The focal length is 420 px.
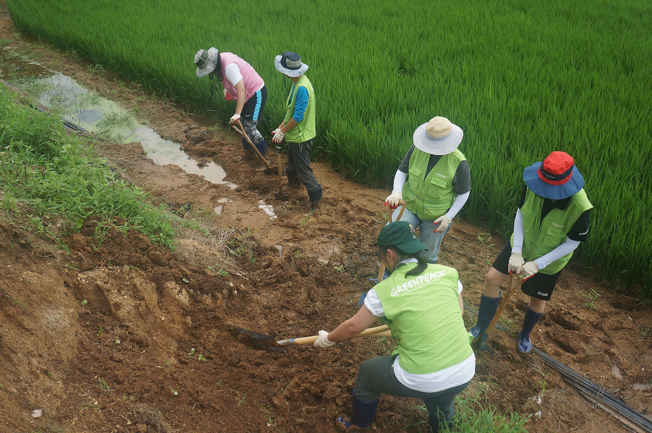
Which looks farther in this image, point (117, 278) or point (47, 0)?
point (47, 0)

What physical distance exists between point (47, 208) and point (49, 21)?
7.90 meters

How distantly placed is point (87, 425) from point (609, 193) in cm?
412

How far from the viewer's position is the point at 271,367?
8.77ft

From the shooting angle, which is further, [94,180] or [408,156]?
[94,180]

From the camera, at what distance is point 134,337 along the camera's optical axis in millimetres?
2581

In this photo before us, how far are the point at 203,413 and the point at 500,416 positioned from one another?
64.3 inches

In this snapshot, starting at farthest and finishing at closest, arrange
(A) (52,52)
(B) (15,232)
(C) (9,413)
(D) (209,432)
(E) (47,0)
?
(E) (47,0) > (A) (52,52) > (B) (15,232) > (D) (209,432) > (C) (9,413)

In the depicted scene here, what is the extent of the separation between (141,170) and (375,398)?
3876mm

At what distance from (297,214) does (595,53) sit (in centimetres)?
544

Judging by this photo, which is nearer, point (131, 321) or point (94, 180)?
point (131, 321)

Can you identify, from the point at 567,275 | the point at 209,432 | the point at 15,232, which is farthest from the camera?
the point at 567,275

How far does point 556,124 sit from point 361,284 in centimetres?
286

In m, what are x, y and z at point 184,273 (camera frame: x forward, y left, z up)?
(2.99, 1.00, -0.41)

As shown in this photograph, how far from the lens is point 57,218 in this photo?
305 centimetres

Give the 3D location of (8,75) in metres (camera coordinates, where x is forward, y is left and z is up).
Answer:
(7.23, 5.44, 2.41)

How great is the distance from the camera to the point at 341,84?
18.1 feet

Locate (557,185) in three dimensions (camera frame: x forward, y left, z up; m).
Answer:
(2.26, -1.22, 0.16)

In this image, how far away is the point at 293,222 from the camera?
4039 mm

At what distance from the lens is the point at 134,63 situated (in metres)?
6.92

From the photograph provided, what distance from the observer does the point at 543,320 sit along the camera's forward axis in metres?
3.15

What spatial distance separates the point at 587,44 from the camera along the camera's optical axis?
678 centimetres

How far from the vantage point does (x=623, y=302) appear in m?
3.28
